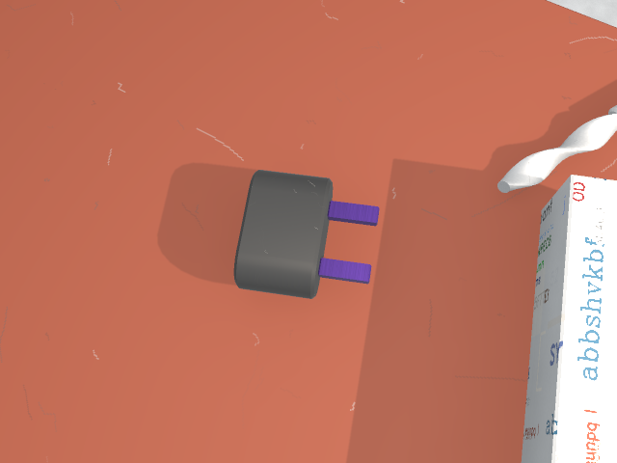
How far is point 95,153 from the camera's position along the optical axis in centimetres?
26.3

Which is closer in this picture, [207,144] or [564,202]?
[564,202]

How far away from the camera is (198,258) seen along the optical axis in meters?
0.246

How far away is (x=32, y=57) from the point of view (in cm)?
28.0

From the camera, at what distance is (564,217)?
0.681 ft

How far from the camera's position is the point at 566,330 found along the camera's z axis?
0.630ft

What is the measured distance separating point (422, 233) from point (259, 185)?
2.55 inches

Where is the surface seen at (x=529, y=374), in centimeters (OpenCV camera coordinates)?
(7.7, 5.0, 22.2)

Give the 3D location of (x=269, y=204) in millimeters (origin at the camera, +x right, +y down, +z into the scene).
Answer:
(-14, -9, 226)

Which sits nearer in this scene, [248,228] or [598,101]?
[248,228]

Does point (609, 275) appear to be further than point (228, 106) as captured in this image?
No

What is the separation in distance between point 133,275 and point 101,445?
6.2cm

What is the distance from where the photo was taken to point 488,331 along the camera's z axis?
0.754 feet

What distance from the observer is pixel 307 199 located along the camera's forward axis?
22.6 cm

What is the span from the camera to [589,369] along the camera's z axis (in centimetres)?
18.8

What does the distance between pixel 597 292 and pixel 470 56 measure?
116mm

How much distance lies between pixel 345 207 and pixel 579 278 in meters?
0.083
